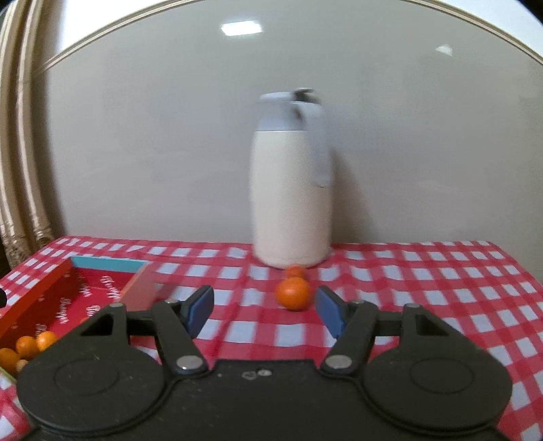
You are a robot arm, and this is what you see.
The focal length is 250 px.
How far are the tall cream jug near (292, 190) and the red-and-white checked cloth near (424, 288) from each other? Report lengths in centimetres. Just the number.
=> 24.7
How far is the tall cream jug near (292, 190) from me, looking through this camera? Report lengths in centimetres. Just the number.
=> 34.6
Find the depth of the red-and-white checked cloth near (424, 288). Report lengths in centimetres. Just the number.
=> 31.5
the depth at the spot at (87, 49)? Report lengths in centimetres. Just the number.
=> 40.9
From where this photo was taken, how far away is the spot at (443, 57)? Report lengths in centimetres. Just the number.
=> 33.0
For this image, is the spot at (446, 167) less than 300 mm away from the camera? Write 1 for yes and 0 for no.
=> 0
